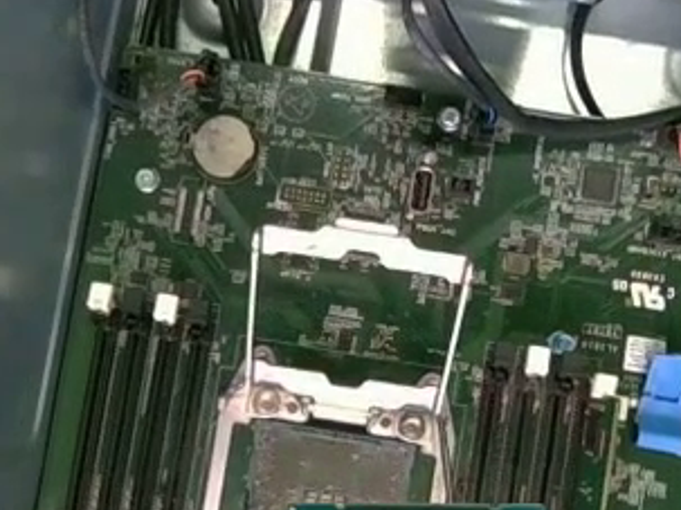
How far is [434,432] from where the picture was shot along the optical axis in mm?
280

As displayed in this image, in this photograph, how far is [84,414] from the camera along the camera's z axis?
0.283 m

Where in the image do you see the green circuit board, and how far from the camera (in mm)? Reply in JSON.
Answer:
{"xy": [639, 228], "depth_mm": 289}

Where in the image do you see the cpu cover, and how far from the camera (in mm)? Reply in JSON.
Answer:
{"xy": [414, 257], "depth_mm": 241}

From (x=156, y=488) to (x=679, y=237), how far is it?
185 millimetres

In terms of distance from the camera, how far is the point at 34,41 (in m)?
0.230

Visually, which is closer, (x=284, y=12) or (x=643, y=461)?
(x=643, y=461)

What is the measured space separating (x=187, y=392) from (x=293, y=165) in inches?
3.16

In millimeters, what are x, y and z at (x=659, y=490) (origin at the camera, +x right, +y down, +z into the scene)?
(102, 75, 281)

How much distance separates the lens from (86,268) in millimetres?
291

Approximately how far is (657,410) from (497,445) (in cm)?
5.2

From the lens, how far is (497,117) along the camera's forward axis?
29.1 centimetres

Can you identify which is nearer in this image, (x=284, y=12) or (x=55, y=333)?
(x=55, y=333)

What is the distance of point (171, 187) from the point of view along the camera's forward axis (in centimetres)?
29.3

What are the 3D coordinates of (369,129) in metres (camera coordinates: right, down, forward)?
(0.010, -0.041, 0.293)

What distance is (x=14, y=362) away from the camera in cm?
25.6

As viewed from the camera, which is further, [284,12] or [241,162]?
[284,12]

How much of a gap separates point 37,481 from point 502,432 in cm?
14.8

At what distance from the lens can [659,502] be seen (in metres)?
0.281
